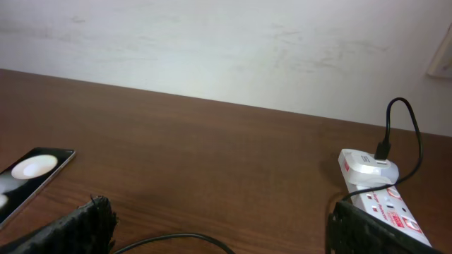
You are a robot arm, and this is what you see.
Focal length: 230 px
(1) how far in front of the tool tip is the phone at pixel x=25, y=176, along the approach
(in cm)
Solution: ~19.3 centimetres.
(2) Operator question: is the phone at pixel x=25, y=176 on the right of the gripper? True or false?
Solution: False.
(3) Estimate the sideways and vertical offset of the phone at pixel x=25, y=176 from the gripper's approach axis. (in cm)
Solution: Left by 28.7 centimetres; down by 13.1 centimetres.
